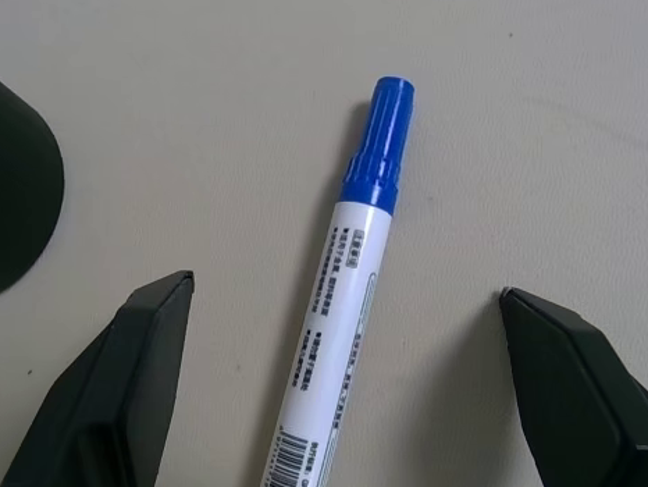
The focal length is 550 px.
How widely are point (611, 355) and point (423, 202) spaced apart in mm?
66

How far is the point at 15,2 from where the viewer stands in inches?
6.88

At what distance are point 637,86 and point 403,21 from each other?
0.06 metres

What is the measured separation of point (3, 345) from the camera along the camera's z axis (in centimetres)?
15.8

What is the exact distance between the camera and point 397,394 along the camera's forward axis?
0.14 metres

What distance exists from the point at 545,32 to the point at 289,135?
73mm

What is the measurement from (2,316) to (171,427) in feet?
0.21

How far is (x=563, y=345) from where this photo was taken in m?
0.10

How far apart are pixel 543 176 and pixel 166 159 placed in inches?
4.09

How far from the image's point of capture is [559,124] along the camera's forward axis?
0.479 feet

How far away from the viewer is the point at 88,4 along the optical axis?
0.17 m

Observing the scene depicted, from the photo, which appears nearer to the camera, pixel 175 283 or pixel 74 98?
pixel 175 283

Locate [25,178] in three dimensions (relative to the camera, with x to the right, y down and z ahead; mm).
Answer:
(-80, -17, 145)

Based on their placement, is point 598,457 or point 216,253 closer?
point 598,457

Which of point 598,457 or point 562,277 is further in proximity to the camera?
point 562,277

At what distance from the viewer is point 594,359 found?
0.303 ft

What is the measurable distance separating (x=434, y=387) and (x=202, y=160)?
0.09 meters

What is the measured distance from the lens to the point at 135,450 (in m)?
0.08

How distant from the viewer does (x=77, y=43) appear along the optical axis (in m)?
0.17

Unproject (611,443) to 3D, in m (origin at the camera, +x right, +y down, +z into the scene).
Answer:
(0.042, 0.029, 0.080)

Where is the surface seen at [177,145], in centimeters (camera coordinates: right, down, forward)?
(-4.3, -2.8, 16.0)

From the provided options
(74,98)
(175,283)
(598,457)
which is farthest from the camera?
(74,98)

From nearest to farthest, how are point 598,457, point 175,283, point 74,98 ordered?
1. point 598,457
2. point 175,283
3. point 74,98
